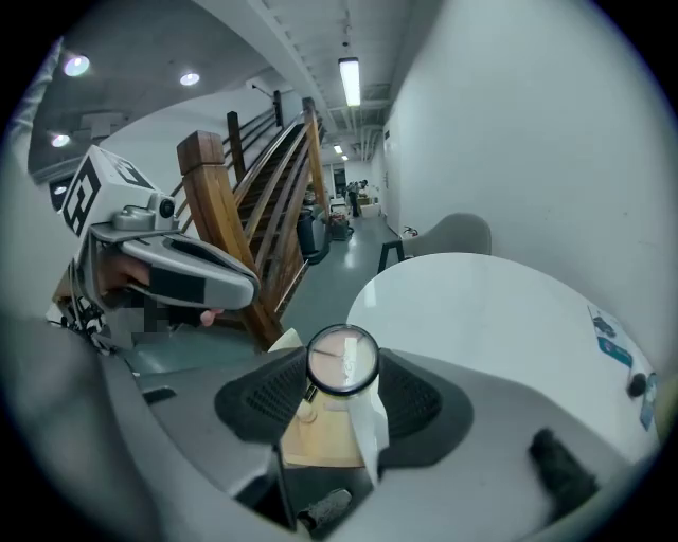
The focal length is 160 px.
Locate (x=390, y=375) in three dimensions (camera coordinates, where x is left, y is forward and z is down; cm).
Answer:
(-2.9, 8.8, 6.7)

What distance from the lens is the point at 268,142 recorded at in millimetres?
2906

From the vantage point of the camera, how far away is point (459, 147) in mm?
667

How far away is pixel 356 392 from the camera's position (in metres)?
0.092

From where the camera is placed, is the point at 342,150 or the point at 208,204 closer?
the point at 208,204

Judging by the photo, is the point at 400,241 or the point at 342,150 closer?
the point at 400,241

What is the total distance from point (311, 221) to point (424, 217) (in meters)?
1.268

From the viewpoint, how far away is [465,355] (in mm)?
163

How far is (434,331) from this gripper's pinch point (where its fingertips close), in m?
0.173

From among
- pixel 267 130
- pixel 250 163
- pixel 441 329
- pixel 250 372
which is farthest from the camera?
pixel 267 130

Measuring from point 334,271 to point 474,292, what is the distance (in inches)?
68.05

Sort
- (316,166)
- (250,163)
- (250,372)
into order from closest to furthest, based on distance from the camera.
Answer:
1. (250,372)
2. (316,166)
3. (250,163)

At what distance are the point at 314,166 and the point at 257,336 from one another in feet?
7.753

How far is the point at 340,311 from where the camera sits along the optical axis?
134.1 centimetres

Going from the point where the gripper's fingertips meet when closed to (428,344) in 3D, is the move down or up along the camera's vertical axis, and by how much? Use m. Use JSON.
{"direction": "down", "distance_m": 0.047}

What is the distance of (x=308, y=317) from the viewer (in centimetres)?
131.6

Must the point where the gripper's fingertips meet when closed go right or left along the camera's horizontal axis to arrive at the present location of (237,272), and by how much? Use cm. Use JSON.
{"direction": "left", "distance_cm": 7.7}

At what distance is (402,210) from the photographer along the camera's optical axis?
2.177 meters

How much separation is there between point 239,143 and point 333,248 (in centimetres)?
251.4

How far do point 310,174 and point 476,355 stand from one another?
2700 mm

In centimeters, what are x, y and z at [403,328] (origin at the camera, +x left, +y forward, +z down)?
(-8.7, 21.9, 8.6)

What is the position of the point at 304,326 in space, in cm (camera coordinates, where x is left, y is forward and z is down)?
(31.5, 122.4, 45.3)

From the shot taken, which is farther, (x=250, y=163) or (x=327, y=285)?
(x=250, y=163)

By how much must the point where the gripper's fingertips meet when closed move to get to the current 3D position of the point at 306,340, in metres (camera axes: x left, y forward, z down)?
(0.268, 1.004, 0.466)

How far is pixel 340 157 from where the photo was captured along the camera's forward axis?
3593 mm

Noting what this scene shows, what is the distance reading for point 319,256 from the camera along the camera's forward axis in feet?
7.011

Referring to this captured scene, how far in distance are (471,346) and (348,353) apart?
0.186 meters
